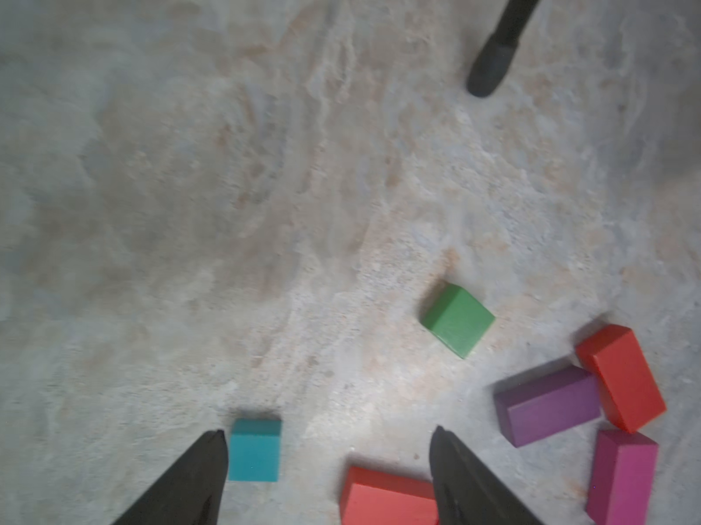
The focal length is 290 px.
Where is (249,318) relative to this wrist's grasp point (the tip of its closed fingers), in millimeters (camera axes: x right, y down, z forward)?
(-54, -23, 76)

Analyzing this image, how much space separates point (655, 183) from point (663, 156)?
0.015 metres

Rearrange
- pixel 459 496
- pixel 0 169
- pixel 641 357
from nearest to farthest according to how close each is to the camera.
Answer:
pixel 459 496 < pixel 0 169 < pixel 641 357

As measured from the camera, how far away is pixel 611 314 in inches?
7.96

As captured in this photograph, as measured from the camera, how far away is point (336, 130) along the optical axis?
16.8cm

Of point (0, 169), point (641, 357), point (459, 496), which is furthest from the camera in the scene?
point (641, 357)

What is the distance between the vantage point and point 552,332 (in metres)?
0.198

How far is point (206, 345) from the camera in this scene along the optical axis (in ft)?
0.548

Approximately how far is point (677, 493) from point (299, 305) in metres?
0.304

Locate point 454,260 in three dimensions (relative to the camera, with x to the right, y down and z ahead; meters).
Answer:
(0.062, -0.001, 0.184)

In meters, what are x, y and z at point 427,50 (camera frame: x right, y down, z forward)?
(0.042, -0.110, 0.171)

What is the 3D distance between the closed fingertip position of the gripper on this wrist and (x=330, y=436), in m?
0.102

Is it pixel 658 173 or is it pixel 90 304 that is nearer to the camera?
pixel 90 304

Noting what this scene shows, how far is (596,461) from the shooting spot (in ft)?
0.688

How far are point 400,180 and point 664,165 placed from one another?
0.166 m

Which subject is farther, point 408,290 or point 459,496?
point 408,290

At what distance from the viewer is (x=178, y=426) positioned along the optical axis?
0.552ft

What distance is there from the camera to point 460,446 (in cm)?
8.1

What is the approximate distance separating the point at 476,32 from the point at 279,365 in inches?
8.33

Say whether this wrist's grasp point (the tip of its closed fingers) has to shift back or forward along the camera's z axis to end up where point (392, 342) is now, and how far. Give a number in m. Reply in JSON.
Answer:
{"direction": "forward", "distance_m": 0.090}

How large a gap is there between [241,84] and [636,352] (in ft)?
0.902

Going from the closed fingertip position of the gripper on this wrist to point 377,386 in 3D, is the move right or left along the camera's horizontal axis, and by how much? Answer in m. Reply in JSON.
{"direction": "right", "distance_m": 0.023}

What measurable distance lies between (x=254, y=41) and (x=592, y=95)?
0.196m

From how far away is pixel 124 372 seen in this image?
0.162 meters

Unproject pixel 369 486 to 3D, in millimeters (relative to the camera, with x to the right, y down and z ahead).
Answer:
(11, 127, 173)

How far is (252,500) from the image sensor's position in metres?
0.178

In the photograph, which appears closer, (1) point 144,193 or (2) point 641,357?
(1) point 144,193
